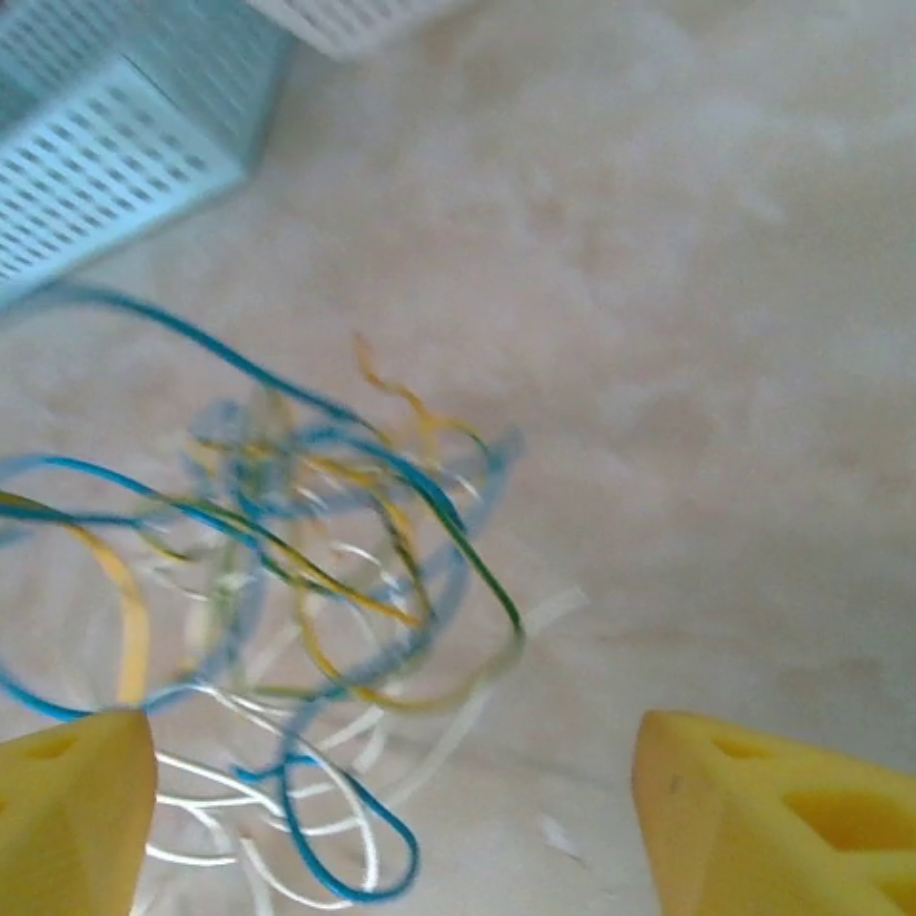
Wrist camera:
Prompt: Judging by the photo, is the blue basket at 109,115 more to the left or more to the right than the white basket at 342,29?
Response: Left.

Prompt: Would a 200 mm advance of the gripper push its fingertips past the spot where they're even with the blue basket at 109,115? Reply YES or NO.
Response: NO.

